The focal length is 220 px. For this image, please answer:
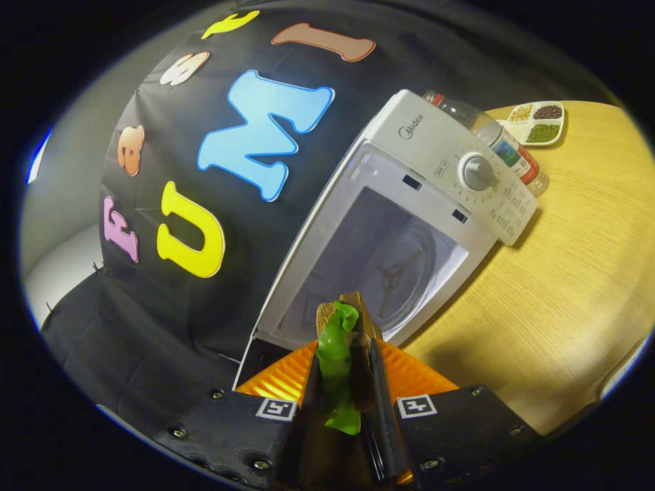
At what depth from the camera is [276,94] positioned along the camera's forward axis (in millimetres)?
418

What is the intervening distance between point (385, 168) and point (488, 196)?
111 millimetres

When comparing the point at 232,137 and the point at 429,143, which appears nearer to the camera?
the point at 429,143

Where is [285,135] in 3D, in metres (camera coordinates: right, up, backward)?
(-0.106, 0.302, -0.470)

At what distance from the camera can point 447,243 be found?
0.844 feet

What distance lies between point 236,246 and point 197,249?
0.17 m

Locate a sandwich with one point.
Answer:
(338,341)

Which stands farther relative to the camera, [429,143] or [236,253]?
[236,253]

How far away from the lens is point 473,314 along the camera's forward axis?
22.8 cm

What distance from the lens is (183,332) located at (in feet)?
2.66

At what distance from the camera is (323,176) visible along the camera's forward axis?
0.51 meters

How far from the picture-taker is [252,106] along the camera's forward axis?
17.20 inches

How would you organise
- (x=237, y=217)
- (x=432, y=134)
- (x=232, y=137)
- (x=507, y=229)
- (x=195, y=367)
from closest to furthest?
1. (x=432, y=134)
2. (x=507, y=229)
3. (x=232, y=137)
4. (x=237, y=217)
5. (x=195, y=367)

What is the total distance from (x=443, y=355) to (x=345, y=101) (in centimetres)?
60.2

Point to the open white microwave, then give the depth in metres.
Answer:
(409, 204), 0.203 metres

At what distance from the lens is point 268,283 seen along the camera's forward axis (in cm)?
68.0

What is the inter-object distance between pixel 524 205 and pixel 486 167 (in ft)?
0.27

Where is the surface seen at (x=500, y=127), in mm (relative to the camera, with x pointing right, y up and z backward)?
(190, 159, -160)

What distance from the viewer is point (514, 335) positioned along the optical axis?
157 mm

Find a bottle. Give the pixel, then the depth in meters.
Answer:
[504, 146], 0.168 meters
